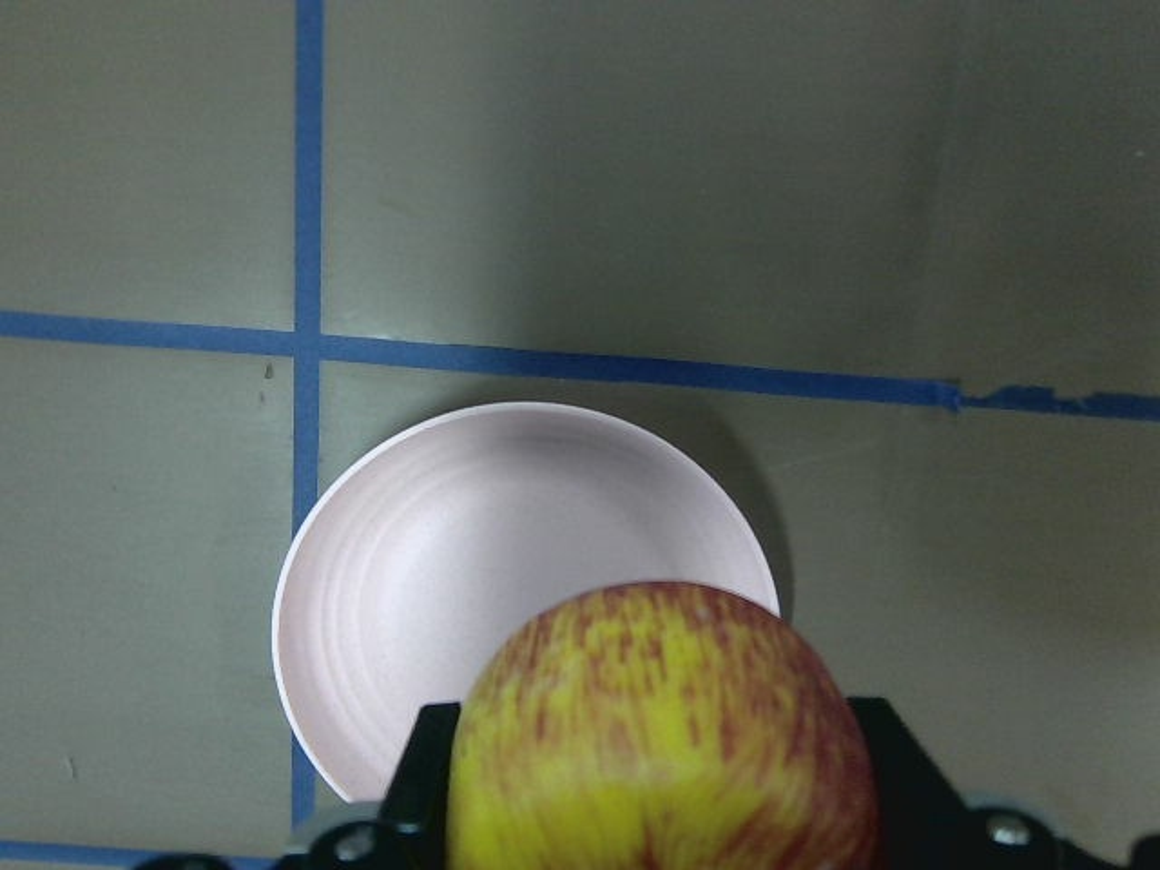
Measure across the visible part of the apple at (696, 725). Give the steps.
Real size ≈ 6.2 cm
Edge pixels: (457, 725), (858, 725)
Apparent size = 858 − 457 = 401 px
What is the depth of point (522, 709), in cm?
12.1
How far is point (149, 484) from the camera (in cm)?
34.3
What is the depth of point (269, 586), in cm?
35.3
